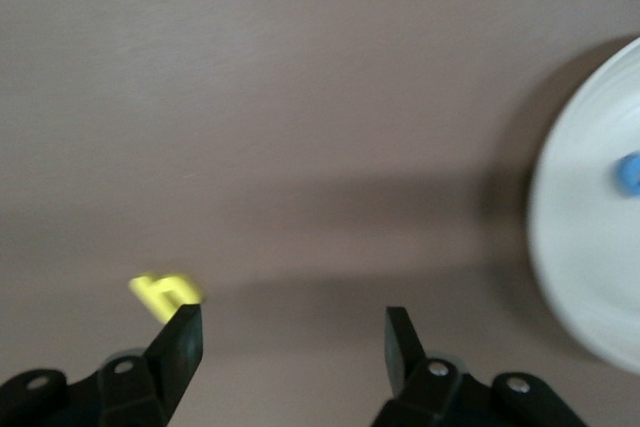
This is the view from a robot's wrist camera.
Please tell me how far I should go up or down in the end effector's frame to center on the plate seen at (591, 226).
2.2 centimetres up
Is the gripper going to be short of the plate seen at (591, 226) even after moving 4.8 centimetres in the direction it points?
yes
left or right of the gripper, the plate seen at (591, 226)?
right
